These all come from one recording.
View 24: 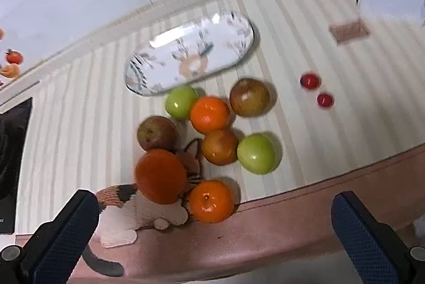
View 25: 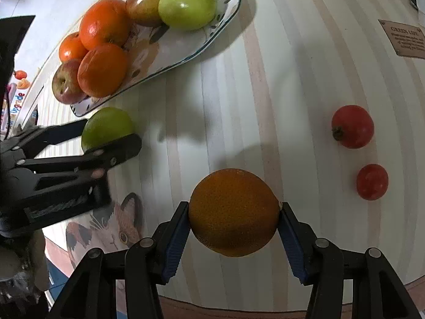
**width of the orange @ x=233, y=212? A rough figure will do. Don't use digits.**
Five centimetres.

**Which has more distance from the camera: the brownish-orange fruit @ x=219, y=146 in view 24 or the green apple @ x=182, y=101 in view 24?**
The green apple.

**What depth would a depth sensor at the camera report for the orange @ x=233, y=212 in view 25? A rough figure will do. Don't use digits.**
Nine centimetres.

